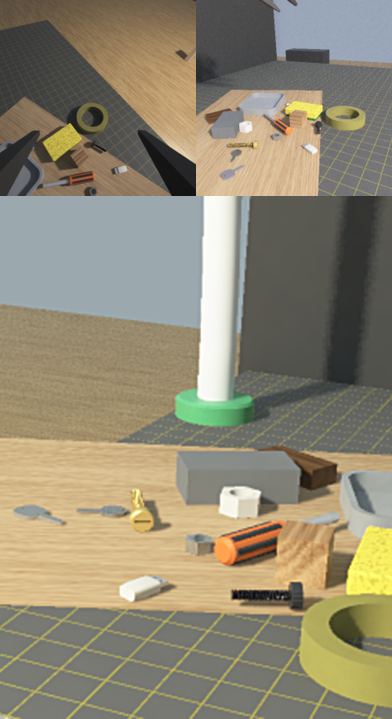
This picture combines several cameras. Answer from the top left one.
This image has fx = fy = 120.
Q: Estimate the distance between the camera and the plug located at [120, 169]. Report lengths in centimetres. No need to be exact. Number only.
A: 36
Q: Estimate the camera's range to the cube located at [79, 157]. Report lengths in centimetres. No need to be exact. Number only.
A: 34
Q: Distance of the screwdriver located at [73, 179] relative to the sponge located at [61, 142] (centimetres)? No need to be exact. Number only.
A: 10
Q: I need to know if the spot at pixel [136, 132] is closer than 90 centimeters to the camera. Write 1 for yes and 0 for no.
A: 1
Q: I want to know how far the spot at pixel [150, 73] is from the camera. Report lengths in centimetres. No need to be exact. Number only.
A: 164
Q: Depth order question: does the screwdriver located at [73, 179] come after the spot at pixel [35, 31] going away from the camera? Write 1 for yes and 0 for no.
A: 0
